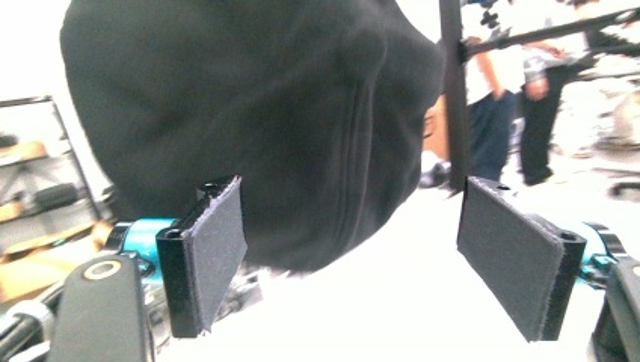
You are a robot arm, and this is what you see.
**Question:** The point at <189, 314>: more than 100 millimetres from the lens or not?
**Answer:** No

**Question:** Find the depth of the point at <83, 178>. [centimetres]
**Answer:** Approx. 266.0 centimetres

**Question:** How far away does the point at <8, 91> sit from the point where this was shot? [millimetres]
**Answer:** Approx. 2439 millimetres

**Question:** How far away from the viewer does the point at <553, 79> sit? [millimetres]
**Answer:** Approx. 2161 millimetres

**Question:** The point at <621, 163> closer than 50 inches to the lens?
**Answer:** No

